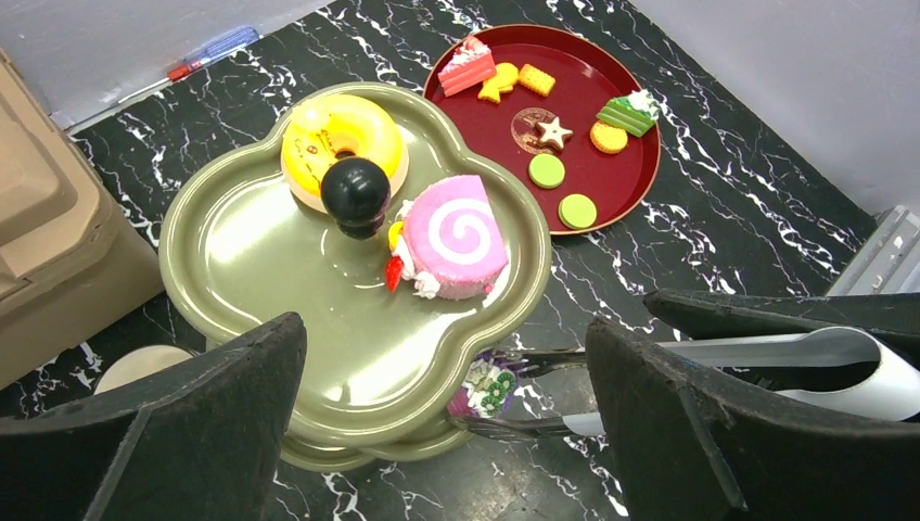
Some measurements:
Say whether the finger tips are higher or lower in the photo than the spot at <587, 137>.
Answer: lower
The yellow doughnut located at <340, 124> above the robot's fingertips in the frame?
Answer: yes
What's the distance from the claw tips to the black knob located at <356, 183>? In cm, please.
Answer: around 7.4 cm
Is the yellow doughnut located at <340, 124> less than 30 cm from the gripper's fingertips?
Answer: yes
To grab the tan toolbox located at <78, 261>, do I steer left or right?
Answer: left
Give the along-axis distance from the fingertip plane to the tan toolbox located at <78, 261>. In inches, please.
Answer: around 4.6 in
